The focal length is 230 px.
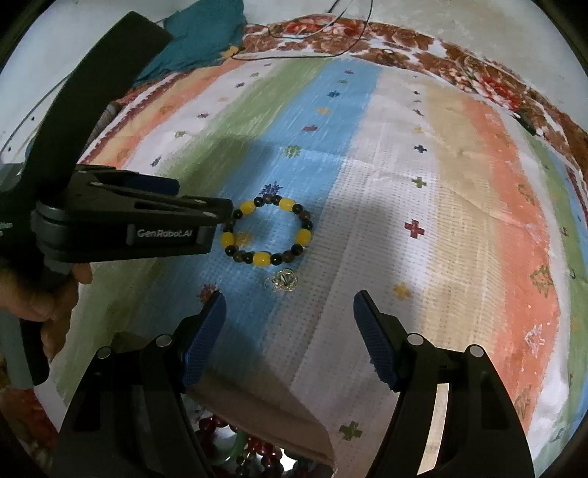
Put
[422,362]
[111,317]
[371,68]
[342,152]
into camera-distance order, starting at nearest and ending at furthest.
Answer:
[422,362] < [111,317] < [342,152] < [371,68]

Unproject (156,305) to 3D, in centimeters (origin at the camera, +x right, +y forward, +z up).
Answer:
(-12.1, 16.6, -5.7)

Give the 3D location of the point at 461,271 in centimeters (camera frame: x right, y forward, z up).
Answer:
(14.6, 15.5, -2.7)

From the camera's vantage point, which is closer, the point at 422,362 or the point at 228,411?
the point at 422,362

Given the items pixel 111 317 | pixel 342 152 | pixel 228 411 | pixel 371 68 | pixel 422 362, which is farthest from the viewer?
pixel 371 68

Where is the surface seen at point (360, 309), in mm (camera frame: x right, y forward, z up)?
(32, 101, -33)

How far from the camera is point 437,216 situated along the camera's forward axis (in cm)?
18.2

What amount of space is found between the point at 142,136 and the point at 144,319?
33.4cm

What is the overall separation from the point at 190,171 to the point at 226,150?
0.052 meters

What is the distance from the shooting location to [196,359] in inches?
2.77

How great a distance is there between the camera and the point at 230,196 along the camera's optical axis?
0.722 feet

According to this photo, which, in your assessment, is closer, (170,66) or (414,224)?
(414,224)

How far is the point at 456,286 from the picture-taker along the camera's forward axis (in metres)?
0.150

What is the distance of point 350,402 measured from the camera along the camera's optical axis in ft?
0.403

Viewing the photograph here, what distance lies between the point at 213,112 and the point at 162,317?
314 mm

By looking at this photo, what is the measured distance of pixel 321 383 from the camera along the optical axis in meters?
0.133

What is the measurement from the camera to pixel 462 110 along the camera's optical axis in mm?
289

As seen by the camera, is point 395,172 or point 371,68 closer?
point 395,172

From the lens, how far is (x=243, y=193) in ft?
0.721

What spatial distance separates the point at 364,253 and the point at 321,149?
133 mm

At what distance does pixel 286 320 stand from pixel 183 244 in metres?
0.097

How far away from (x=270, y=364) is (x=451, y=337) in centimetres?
14.1

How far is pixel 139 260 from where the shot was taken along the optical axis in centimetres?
18.6
